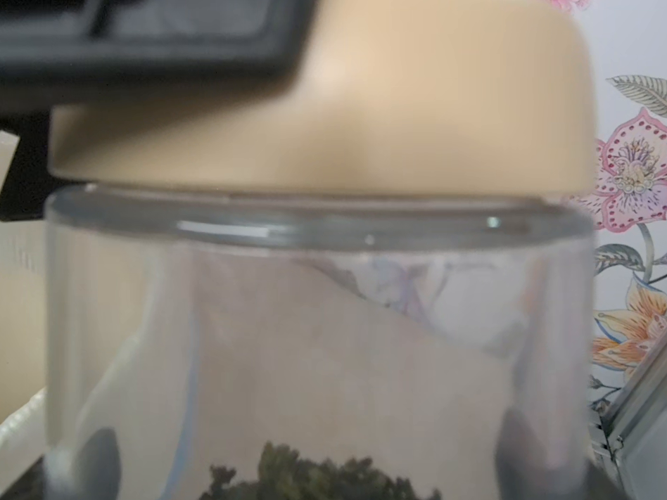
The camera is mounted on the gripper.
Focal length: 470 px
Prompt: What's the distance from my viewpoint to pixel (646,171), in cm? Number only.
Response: 56

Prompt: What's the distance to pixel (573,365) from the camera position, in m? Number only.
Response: 0.08

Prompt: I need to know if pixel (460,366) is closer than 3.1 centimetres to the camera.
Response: No.

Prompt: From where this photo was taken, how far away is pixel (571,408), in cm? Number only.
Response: 8

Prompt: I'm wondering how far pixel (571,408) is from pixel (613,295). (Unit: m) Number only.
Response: 0.65

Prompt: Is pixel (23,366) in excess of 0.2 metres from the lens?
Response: Yes.

